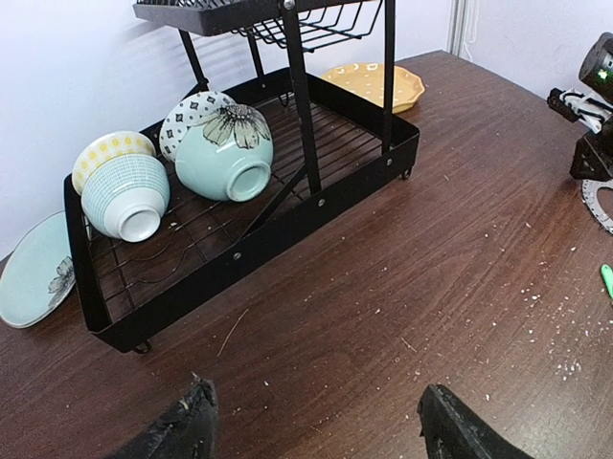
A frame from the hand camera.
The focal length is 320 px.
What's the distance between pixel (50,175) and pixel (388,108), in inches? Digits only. 19.6
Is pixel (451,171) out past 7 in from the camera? yes
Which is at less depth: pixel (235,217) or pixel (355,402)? pixel (355,402)
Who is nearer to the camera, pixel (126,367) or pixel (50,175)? pixel (126,367)
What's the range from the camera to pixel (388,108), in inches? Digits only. 11.3
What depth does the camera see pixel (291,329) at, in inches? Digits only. 11.4
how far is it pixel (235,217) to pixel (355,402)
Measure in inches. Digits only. 9.5
